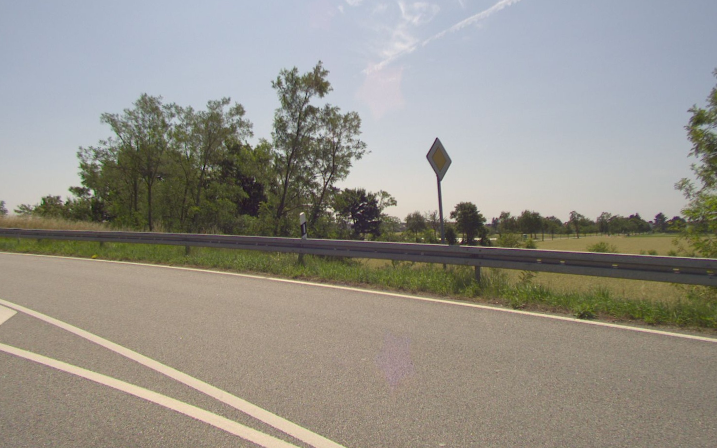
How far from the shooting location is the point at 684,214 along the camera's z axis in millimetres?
12923

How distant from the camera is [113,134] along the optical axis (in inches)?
890

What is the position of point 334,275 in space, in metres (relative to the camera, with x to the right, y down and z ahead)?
(-0.47, 0.94, 9.19)

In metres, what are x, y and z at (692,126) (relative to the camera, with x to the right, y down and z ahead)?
(8.95, -2.55, 13.53)

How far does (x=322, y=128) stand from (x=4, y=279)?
1305cm

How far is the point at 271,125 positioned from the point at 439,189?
11933 mm

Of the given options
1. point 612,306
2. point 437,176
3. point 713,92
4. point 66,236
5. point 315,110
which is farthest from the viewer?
point 612,306

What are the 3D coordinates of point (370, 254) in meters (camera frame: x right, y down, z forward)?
(0.21, 0.55, 9.13)

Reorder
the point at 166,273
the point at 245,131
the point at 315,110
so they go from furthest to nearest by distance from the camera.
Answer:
the point at 245,131, the point at 315,110, the point at 166,273

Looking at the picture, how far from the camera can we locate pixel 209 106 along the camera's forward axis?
20.0 meters

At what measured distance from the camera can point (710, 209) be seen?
11.8m

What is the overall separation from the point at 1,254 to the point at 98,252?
475cm

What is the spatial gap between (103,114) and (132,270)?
14.2 meters

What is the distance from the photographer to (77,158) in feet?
72.4

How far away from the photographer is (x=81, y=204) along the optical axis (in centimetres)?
4315

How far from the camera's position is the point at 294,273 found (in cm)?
963

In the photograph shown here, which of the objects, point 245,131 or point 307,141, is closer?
point 307,141

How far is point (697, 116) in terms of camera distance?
1331 cm

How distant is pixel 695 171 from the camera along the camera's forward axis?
1482cm

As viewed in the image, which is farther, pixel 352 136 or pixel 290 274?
pixel 352 136

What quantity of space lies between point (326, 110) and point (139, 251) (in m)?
9.36

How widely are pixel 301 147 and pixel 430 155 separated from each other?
933 cm
